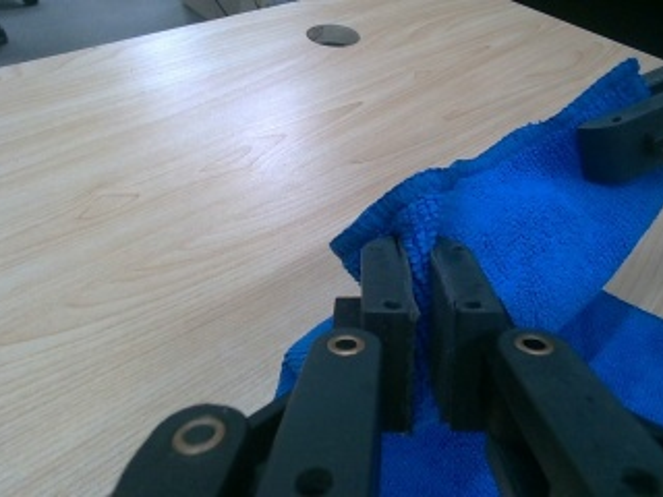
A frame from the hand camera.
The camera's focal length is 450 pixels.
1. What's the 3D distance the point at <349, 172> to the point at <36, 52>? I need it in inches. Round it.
Roughly 67 inches
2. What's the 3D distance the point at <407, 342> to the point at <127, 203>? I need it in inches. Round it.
Roughly 9 inches
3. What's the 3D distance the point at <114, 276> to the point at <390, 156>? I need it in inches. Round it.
Roughly 7 inches
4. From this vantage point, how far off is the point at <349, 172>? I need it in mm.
Roughly 277 millimetres
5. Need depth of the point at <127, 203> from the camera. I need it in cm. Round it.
Roughly 25 centimetres
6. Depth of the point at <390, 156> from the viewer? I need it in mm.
Roughly 291 millimetres
